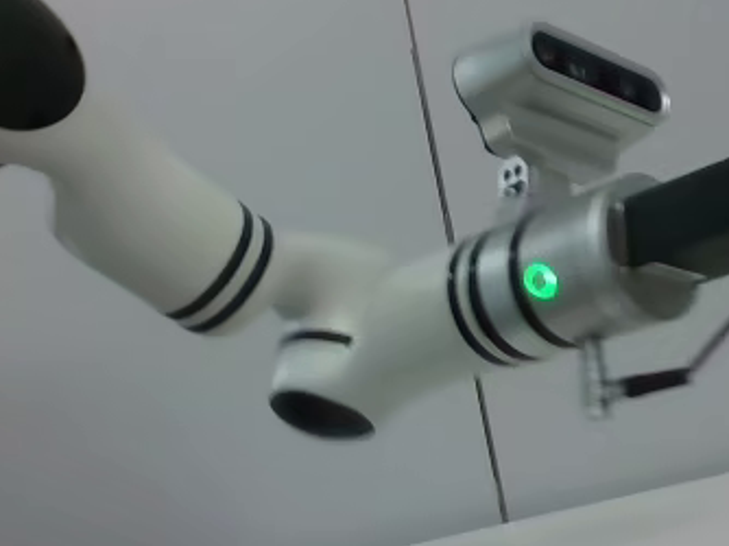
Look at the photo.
Depth of the point at 238,110 from the viewer, in cm? A rough figure will do.

86 cm

Give an estimate of the distance between the point at 376,505 and the point at 260,73. I need it in cm. A rough figure will do.

30 cm

How far off is the point at 551,317 from whoever took this picture, in cm? A rough figure will do.

50 cm

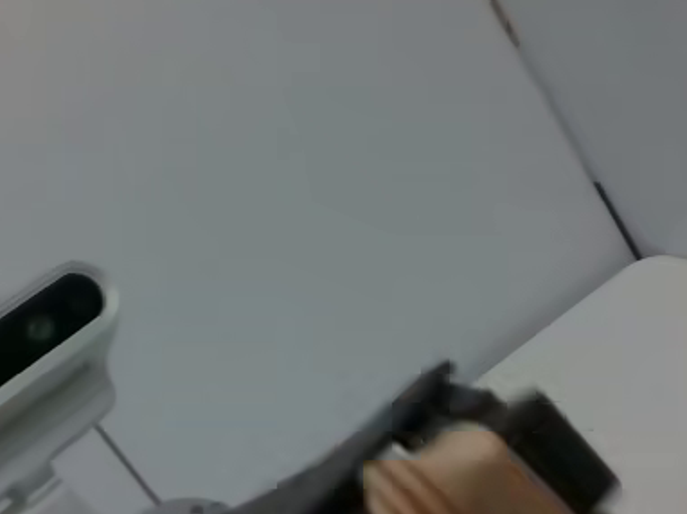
Depth of the point at 511,209 from the viewer, in cm? A rough figure will do.

82 cm

Give an estimate of the distance between the point at 511,209 and the point at 51,70. I need it in cm. A rough figure will do.

35 cm

How far off is the point at 439,250 from whoever took this picture, in cm? A rough figure will do.

81 cm

